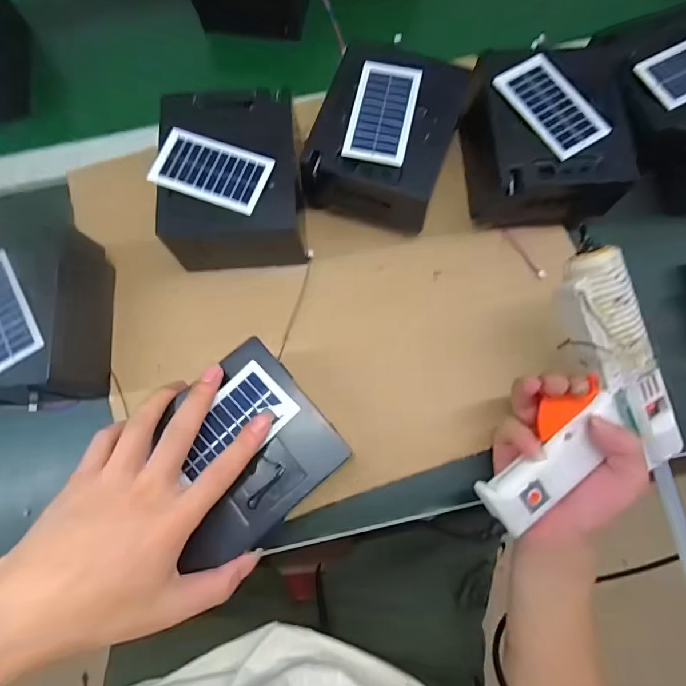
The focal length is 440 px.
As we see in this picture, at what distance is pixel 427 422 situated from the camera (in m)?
0.452

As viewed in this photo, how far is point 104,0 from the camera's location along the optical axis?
62.3 centimetres

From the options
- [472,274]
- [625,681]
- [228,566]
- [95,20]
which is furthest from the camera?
[625,681]

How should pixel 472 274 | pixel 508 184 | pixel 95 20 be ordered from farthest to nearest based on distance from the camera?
pixel 95 20
pixel 472 274
pixel 508 184

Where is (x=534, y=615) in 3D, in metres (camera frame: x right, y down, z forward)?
(0.153, 0.218, 0.349)

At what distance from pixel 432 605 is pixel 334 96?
21.14 inches

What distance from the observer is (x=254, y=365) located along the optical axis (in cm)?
32.1

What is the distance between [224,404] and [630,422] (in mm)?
300

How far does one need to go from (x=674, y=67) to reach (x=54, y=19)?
737 mm

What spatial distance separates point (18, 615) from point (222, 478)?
119 mm

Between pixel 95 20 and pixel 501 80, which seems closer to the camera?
pixel 501 80

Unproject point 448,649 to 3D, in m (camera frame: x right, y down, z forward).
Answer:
(0.117, 0.340, 0.483)

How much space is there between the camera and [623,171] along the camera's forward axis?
0.361 m

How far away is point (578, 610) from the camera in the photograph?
0.346 m

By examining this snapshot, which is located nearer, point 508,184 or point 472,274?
point 508,184

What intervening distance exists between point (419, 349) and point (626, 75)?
30.4 centimetres

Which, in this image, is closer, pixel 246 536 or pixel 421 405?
pixel 246 536

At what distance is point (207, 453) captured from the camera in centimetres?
30.8

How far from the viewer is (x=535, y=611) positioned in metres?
0.348

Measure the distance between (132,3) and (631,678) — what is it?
1.736m

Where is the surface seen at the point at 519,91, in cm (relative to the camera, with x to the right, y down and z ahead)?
(15.0, -21.5, 37.2)

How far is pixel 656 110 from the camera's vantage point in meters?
0.374

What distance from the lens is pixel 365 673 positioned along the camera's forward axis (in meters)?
0.452
